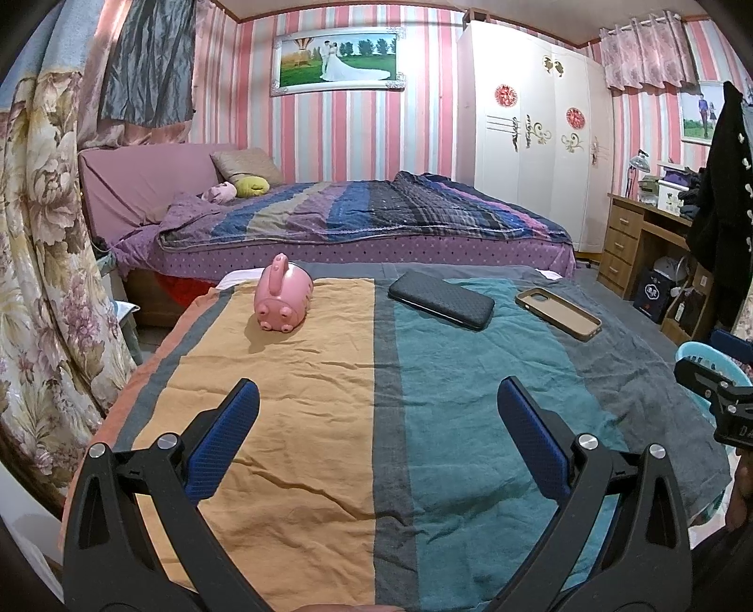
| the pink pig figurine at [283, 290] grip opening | 2.8 inches |
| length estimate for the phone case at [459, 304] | 6.1 inches |
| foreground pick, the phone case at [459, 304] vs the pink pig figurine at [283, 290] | The pink pig figurine |
